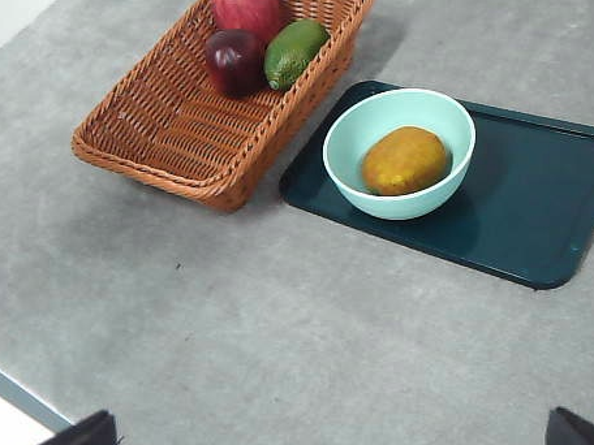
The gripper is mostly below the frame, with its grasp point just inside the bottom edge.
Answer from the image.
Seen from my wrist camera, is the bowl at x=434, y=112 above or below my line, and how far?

Moving 3.1 centimeters up aligns it.

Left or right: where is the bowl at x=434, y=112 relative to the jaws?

Right for the bowl at x=434, y=112.

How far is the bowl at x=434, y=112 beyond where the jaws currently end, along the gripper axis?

I'd say 40.1 centimeters.

